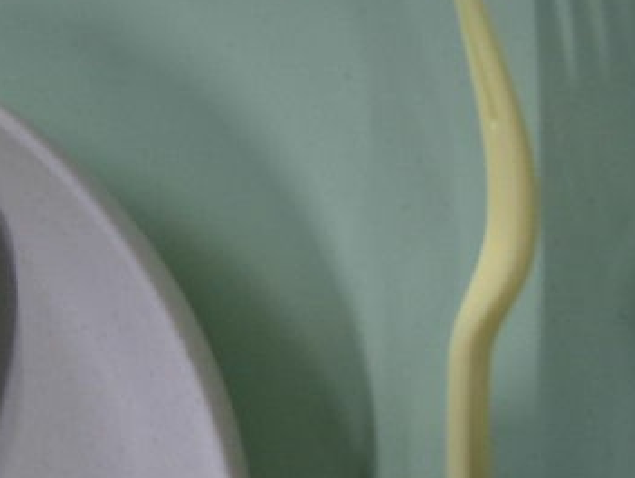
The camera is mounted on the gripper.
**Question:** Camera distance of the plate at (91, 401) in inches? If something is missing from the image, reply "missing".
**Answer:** Roughly 7.5 in.

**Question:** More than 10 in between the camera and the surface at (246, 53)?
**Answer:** no

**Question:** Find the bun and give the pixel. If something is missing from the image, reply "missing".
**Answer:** missing

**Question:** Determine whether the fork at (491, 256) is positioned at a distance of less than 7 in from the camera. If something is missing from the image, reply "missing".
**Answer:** yes

